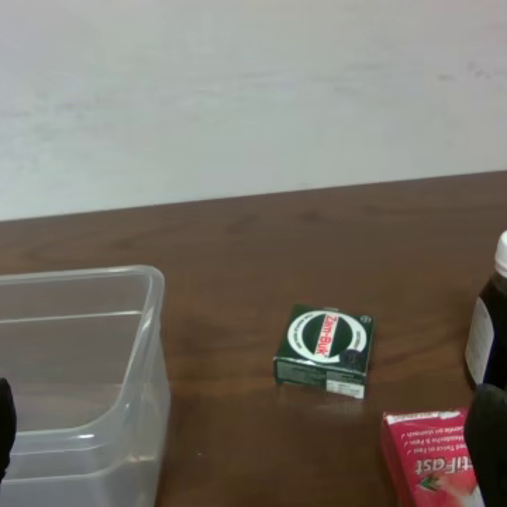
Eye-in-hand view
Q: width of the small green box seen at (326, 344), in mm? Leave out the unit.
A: 60
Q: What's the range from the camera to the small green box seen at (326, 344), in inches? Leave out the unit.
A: 12.6
